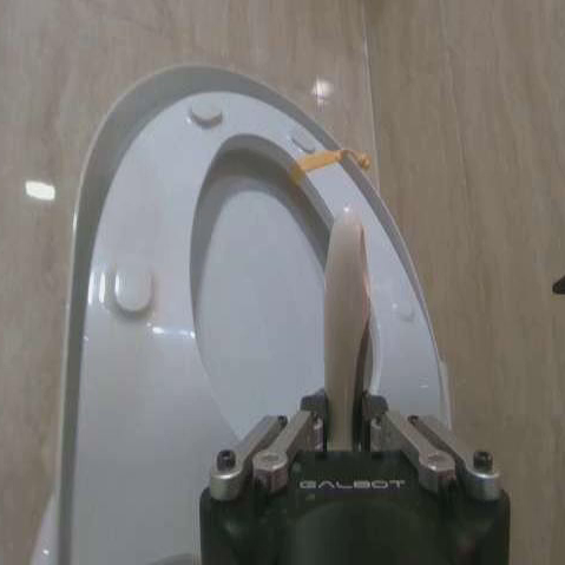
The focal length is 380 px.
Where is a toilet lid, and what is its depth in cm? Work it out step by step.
Position in the image: (225, 296)
Edges: (69, 311), (431, 330)
Apparent span = sqrt((431 - 69)^2 + (330 - 311)^2) = 362 px
Real span ≈ 37.3 cm
Distance from the camera = focal length * real span / apparent span = 380 * 37.3 / 362 = 39.2 cm
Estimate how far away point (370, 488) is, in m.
0.112
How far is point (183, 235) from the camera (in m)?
0.365
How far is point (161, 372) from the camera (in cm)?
29.7
